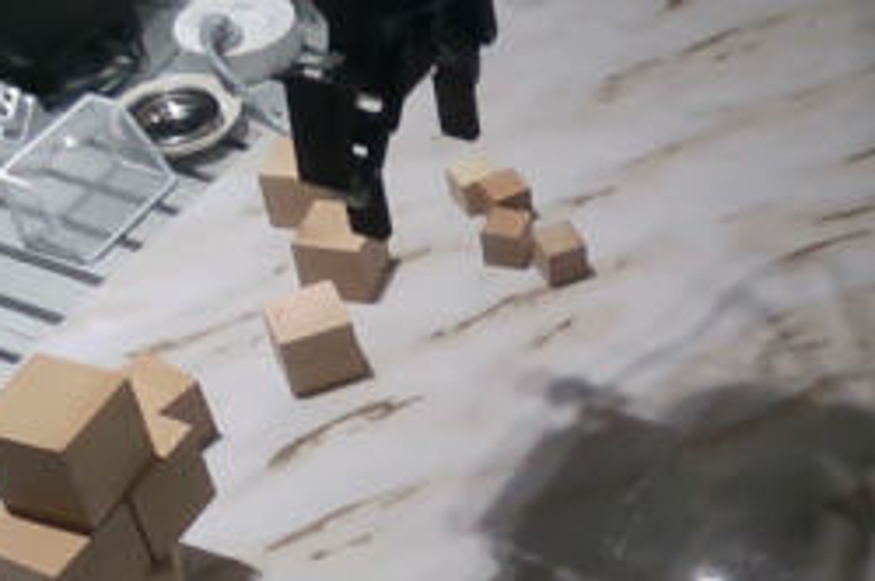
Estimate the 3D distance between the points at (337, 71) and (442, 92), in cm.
11.8
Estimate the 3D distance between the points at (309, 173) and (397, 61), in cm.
6.7
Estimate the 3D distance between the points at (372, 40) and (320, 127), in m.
0.048
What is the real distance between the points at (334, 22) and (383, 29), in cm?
2.4
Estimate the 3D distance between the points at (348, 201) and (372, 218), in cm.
1.6
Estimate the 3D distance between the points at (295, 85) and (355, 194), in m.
0.067
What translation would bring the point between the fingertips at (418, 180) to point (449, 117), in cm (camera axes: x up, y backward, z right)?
3.7, -1.8, 1.4
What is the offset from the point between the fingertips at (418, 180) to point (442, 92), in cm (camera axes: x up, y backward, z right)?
4.8, -0.9, 1.2
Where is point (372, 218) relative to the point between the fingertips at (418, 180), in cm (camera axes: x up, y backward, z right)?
-2.8, 4.0, -1.7
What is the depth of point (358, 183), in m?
0.777
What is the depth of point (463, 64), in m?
0.822
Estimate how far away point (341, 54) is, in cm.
74.0
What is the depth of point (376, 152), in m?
0.772
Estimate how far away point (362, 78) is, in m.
0.750
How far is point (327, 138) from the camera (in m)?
0.741
